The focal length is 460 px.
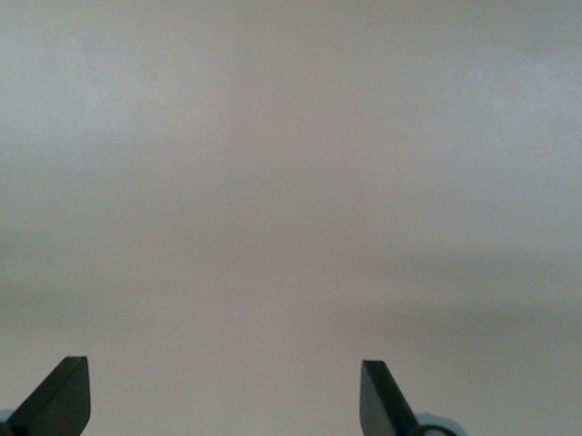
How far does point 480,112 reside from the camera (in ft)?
1.82

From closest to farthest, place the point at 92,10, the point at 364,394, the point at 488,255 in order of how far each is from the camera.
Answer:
the point at 364,394
the point at 92,10
the point at 488,255

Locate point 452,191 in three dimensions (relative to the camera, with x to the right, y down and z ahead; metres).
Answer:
(0.193, -0.033, 0.567)

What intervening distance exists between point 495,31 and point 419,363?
41.1 centimetres

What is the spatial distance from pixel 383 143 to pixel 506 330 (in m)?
0.28

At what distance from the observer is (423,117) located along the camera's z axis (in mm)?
554

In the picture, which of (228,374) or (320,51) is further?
(228,374)

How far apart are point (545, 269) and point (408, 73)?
0.960ft

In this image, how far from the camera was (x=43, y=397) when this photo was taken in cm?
12.1

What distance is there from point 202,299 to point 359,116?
0.29m

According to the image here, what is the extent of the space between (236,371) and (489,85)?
1.523 ft

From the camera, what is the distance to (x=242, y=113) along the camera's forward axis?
1.789ft

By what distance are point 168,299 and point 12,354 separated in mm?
219

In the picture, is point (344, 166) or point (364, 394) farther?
point (344, 166)

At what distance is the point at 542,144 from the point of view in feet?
1.85

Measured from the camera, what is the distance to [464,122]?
556mm

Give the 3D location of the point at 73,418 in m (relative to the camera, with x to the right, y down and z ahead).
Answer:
(-0.066, 0.061, 0.136)

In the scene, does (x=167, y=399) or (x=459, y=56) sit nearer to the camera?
(x=459, y=56)

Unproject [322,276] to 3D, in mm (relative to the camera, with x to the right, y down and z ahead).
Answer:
(38, 72, 575)

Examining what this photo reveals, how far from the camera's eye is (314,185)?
0.56m

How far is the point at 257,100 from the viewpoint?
54.4 cm

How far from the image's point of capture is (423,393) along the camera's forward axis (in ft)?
1.96

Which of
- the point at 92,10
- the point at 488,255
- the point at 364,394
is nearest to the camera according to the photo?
the point at 364,394
